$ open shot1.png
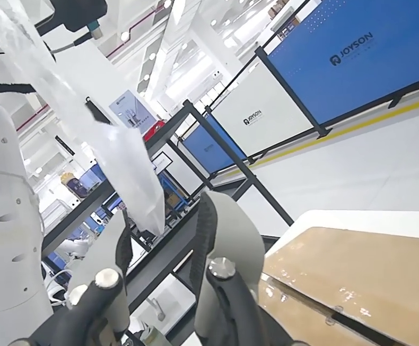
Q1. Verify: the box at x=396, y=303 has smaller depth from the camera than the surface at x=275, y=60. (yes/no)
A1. Yes

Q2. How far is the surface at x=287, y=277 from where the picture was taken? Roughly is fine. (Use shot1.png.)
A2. 35 cm

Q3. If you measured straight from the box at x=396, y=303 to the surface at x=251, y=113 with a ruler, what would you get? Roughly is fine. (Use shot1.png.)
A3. 326 cm

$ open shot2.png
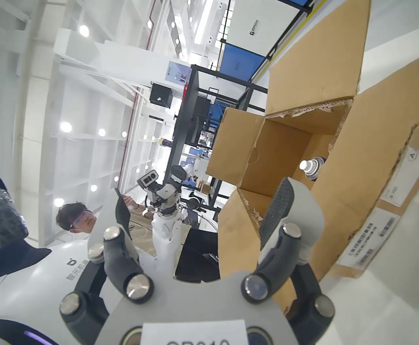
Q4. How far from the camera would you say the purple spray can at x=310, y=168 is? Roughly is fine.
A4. 28 cm

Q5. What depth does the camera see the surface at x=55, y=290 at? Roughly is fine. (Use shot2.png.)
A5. 30 cm

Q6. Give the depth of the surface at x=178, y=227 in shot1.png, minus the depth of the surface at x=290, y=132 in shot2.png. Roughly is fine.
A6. 62 cm

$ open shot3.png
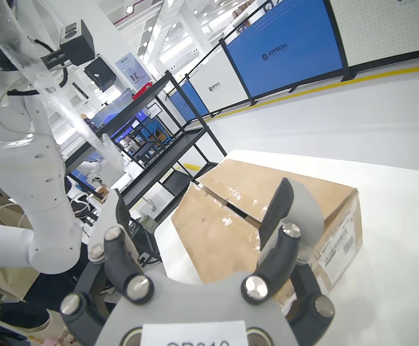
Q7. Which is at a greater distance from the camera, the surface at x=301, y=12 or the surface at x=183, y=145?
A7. The surface at x=301, y=12

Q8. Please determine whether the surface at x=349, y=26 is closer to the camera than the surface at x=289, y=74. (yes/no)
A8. Yes

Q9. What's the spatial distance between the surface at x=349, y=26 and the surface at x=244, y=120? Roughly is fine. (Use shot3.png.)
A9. 148 cm

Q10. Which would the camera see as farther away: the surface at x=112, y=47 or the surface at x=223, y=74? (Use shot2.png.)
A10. The surface at x=112, y=47

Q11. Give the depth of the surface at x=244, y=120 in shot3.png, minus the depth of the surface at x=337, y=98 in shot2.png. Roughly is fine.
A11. 221 cm

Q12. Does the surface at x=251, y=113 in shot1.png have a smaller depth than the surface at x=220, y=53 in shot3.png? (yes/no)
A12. No

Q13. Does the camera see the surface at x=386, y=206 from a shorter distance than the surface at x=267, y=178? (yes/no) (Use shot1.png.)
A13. Yes

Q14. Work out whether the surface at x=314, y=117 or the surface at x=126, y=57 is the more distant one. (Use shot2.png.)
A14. The surface at x=126, y=57

